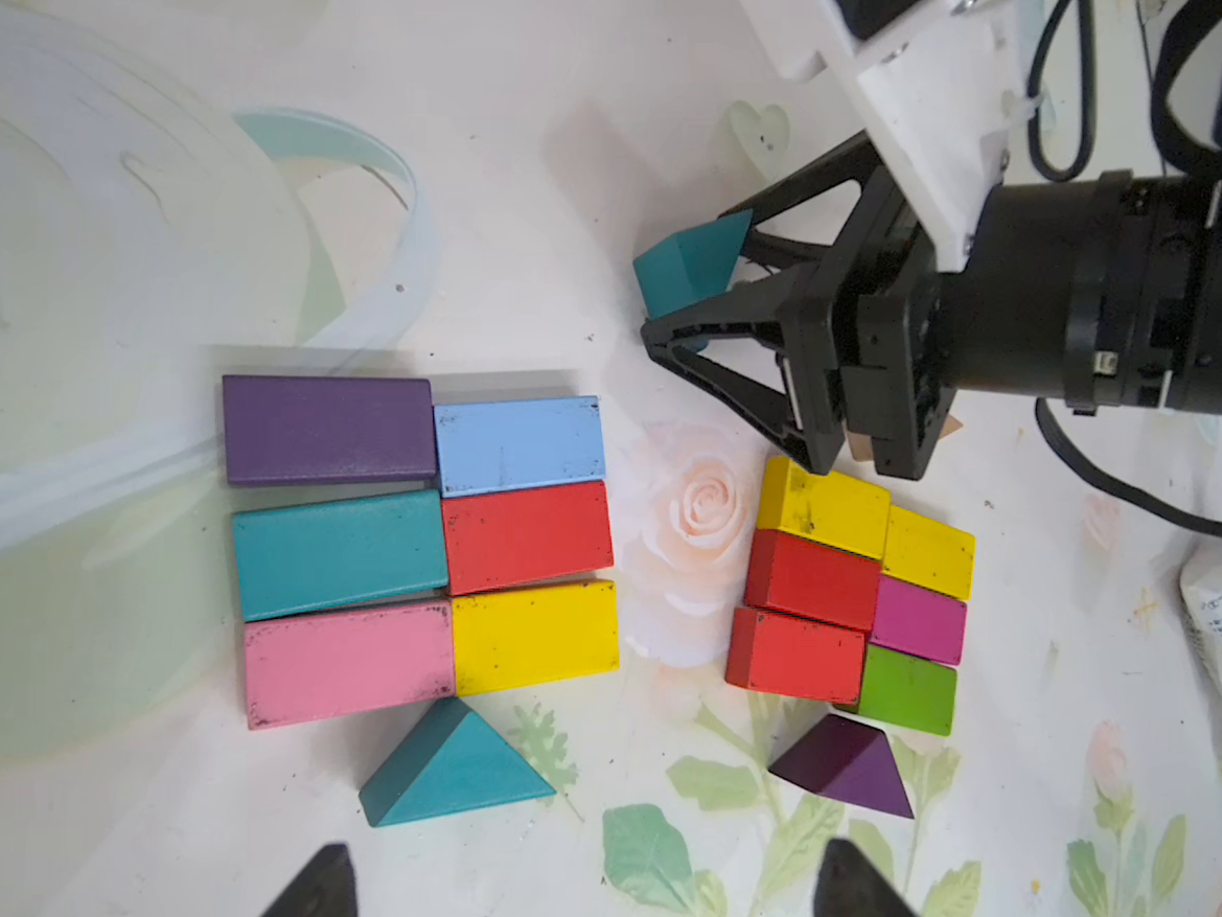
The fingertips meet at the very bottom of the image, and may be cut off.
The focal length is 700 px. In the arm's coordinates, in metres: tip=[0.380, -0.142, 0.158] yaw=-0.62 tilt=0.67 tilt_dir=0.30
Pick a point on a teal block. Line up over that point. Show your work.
Teal block: at (452, 768)
Where the gripper would land: (404, 682)
Gap right in the image ≈ 0.012 m
Gap up in the image ≈ -0.021 m
Image right, in the arm's axes = (cos(yaw), sin(yaw)) = (cos(-0.62), sin(-0.62)) = (0.814, -0.581)
Image up, in the arm's axes = (-sin(yaw), cos(yaw)) = (0.581, 0.814)
Move = gap right · image right + gap up · image up = 0.012 · (0.814, -0.581) + (-0.021) · (0.581, 0.814) = (-0.002, -0.024) m
Goal = tip + move = (0.380, -0.142) + (-0.002, -0.024) = (0.378, -0.166) m
Distance to move = √((-0.002)² + (-0.024)²) = 0.024 m
Lined up before the move (within 0.02 m)? 0.024 ≥ 0.02, so no
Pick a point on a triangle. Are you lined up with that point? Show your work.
Triangle: at (835, 763)
Where the gripper would land: (404, 682)
Gap right in the image ≈ 0.170 m
Gap up in the image ≈ -0.044 m
Image right, in the arm's axes = (cos(yaw), sin(yaw)) = (cos(-0.62), sin(-0.62)) = (0.814, -0.581)
Image up, in the arm's axes = (-sin(yaw), cos(yaw)) = (0.581, 0.814)
Move = gap right · image right + gap up · image up = 0.170 · (0.814, -0.581) + (-0.044) · (0.581, 0.814) = (0.113, -0.135) m
Goal = tip + move = (0.380, -0.142) + (0.113, -0.135) = (0.493, -0.277) m
Distance to move = √(0.113² + (-0.135)²) = 0.176 m
Lined up (within 0.02 m)? 0.176 ≥ 0.02, so no
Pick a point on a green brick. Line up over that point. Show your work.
Green brick: at (904, 689)
Where the gripper would land: (404, 682)
Gap right in the image ≈ 0.221 m
Gap up in the image ≈ -0.023 m
Image right, in the arm's axes = (cos(yaw), sin(yaw)) = (cos(-0.62), sin(-0.62)) = (0.814, -0.581)
Image up, in the arm's axes = (-sin(yaw), cos(yaw)) = (0.581, 0.814)
Move = gap right · image right + gap up · image up = 0.221 · (0.814, -0.581) + (-0.023) · (0.581, 0.814) = (0.167, -0.147) m
Goal = tip + move = (0.380, -0.142) + (0.167, -0.147) = (0.547, -0.289) m
Distance to move = √(0.167² + (-0.147)²) = 0.222 m
Lined up before the move (within 0.02 m)? 0.222 ≥ 0.02, so no
